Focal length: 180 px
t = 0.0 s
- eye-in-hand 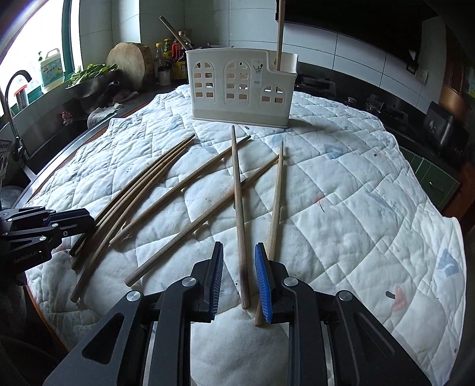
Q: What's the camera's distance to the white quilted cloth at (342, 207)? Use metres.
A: around 0.186 m
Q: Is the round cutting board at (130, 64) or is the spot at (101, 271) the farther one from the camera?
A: the round cutting board at (130, 64)
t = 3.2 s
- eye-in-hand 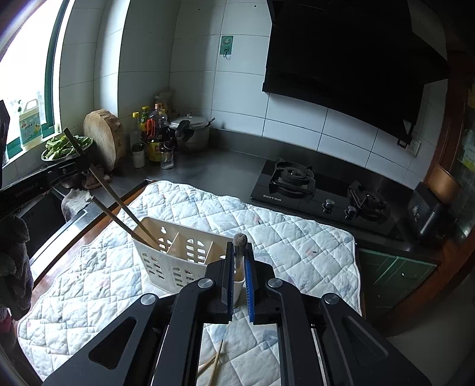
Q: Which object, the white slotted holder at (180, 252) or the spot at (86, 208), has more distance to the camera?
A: the spot at (86, 208)
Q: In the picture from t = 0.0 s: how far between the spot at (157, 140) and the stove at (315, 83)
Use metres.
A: around 0.795 m
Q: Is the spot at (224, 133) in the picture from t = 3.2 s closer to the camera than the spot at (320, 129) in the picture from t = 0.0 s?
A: no
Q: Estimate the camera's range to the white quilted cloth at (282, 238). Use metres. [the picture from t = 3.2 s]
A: around 0.504 m
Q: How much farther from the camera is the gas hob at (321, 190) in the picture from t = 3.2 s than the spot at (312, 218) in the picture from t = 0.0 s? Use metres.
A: 0.673 m
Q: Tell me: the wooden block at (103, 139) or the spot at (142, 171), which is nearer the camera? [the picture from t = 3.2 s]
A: the wooden block at (103, 139)
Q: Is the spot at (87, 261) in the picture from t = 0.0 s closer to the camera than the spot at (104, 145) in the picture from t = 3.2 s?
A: yes
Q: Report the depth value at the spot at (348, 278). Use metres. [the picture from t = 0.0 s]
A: around 0.132 m
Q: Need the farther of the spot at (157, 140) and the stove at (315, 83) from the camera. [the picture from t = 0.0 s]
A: the stove at (315, 83)
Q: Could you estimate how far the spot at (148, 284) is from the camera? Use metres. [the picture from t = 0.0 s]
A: around 0.127 m
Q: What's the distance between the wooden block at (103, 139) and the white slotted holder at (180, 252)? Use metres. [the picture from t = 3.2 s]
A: around 0.671 m
